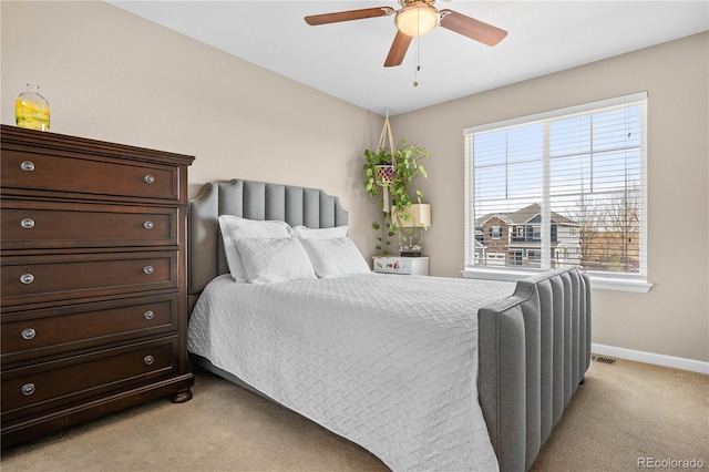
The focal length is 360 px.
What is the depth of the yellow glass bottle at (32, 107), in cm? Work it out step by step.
Edge pixels: (32, 84), (32, 129)
Actual span ≈ 23.2 cm
Apparent span = 129 − 84 = 45 px
Depth = focal length × actual span ÷ apparent span = 360 × 23.2 ÷ 45 = 185.6 cm
